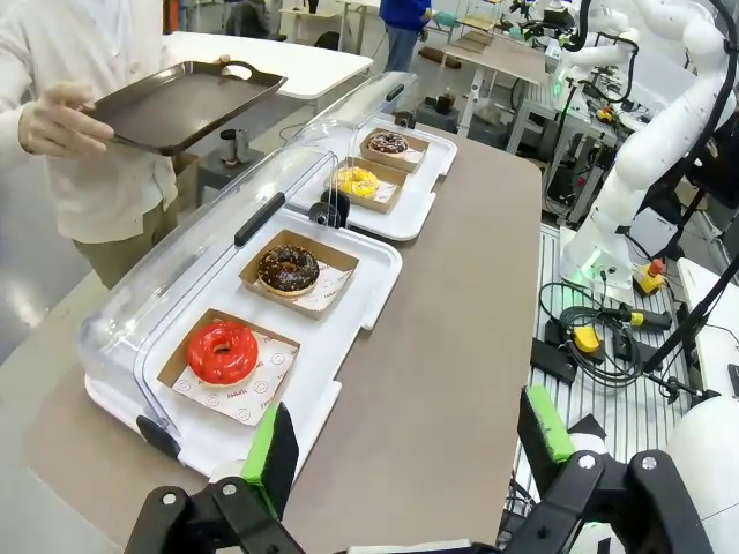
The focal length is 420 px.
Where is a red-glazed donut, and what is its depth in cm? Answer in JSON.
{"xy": [222, 349], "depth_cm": 50.7}
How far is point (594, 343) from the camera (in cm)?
80.2
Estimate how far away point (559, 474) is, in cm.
9.3
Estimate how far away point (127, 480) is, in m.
0.391
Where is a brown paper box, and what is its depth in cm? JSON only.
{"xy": [327, 254], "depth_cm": 66.7}
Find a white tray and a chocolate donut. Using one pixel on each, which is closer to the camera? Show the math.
White tray: pixel (214, 439), depth: about 44.6 cm
Chocolate donut: pixel (289, 270), depth: about 61.7 cm
Comparison: 44.6 < 61.7
Closer: white tray
